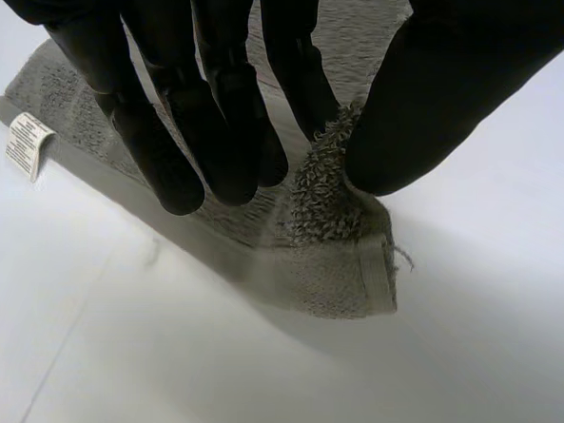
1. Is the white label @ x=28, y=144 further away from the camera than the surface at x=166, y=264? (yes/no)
yes
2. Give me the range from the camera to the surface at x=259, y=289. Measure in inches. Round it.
The camera is 8 inches from the surface at x=259, y=289.
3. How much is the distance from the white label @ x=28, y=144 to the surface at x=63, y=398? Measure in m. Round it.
roughly 0.19 meters
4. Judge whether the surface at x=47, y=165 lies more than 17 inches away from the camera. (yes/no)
no
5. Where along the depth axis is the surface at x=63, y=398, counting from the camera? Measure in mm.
Maybe 212 millimeters.
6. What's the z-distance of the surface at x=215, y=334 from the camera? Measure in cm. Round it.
About 19 centimeters.
